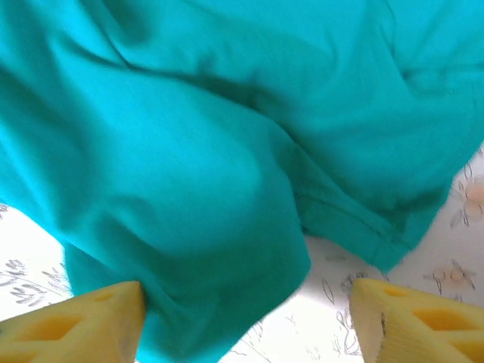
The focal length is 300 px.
Tell me how much farther the gripper must advance to line up with the loose shirt at <228, 113>. Give it in centimeters.

5.1 cm

Determine the left-right offset of the loose shirt at <228, 113> from the fingertips. Give it in centimeters.

0.7 cm left

